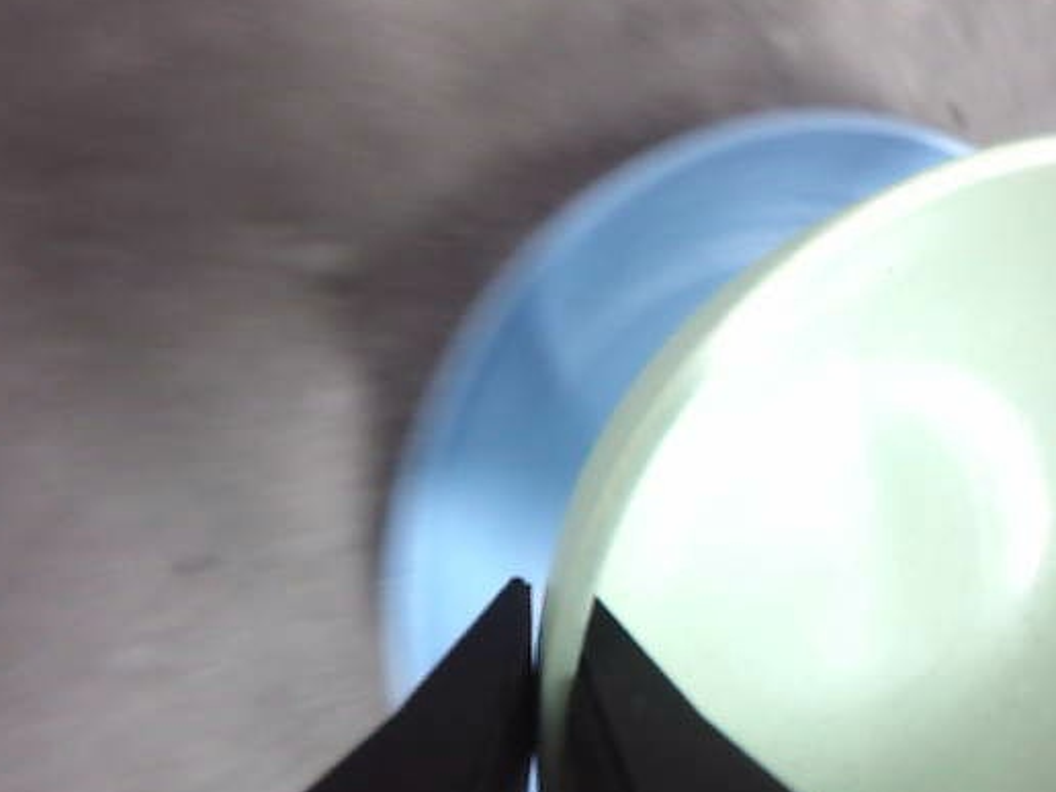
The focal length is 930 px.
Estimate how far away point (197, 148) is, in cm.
19.4
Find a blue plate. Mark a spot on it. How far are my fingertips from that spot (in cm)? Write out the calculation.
Where the fingertips would meet: pixel (555, 604), depth ≈ 12.3 cm
Blue plate: pixel (588, 299), depth ≈ 20.8 cm
Forward = object depth - fingertip depth = 20.8 - 12.3 = 8.5 cm
Right of the fingertips ≈ 0.8 cm
Down from the fingertips ≈ -4.8 cm
Distance = sqrt(forward^2 + right^2 + down^2) = sqrt(8.5^2 + 0.8^2 + (-4.8)^2) = 9.8 cm
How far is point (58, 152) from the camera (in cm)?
18.7
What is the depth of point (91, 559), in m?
0.190
